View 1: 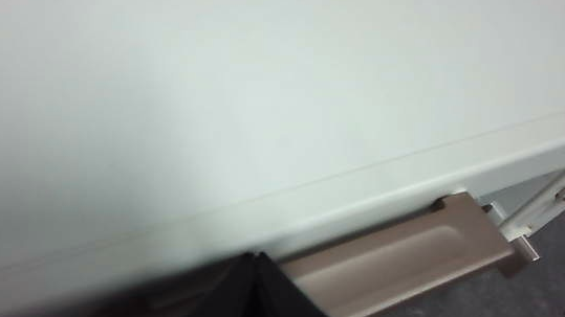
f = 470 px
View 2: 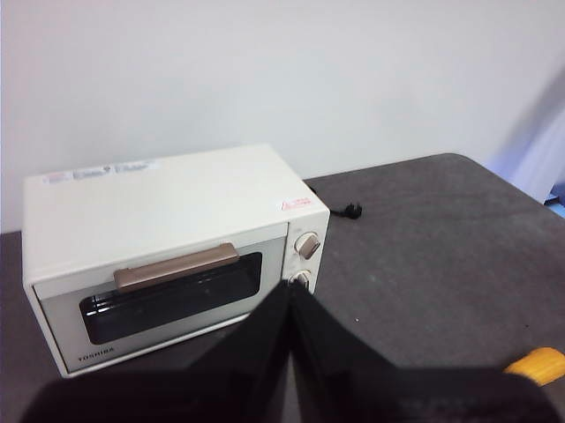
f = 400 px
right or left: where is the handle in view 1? right
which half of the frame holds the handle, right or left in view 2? left
